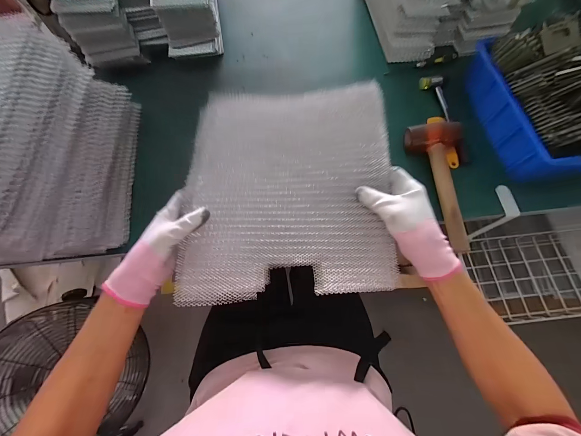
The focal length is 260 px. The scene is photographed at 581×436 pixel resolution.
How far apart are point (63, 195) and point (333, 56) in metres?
0.629

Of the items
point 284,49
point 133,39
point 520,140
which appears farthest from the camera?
point 284,49

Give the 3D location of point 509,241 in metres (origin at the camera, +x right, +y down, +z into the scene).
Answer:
(0.547, 0.058, 0.640)

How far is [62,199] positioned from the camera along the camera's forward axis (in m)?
0.366

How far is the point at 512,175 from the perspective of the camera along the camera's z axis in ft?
1.559

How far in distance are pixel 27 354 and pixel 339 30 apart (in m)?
1.217

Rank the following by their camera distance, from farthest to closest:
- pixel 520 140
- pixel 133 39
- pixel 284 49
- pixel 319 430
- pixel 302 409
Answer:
pixel 284 49
pixel 133 39
pixel 520 140
pixel 302 409
pixel 319 430

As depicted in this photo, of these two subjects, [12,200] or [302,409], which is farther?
[12,200]

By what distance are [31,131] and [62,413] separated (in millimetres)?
336

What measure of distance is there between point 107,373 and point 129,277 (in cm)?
11.5

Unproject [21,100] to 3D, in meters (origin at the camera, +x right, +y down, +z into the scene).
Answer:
(-0.346, -0.151, 0.330)

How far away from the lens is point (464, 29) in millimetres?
580

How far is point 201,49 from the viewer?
55.5cm

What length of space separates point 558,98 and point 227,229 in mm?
558

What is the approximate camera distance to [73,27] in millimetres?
476

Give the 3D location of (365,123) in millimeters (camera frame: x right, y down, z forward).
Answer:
(111, -140, 378)

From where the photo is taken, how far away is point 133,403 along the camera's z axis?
0.853 m

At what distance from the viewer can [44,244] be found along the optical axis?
1.109 ft

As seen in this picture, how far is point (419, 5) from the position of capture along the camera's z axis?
519 mm

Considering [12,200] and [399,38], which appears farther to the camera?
[399,38]

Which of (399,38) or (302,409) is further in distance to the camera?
(399,38)

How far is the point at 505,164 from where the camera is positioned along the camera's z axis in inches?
19.08

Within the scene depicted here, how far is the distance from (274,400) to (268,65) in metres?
0.652
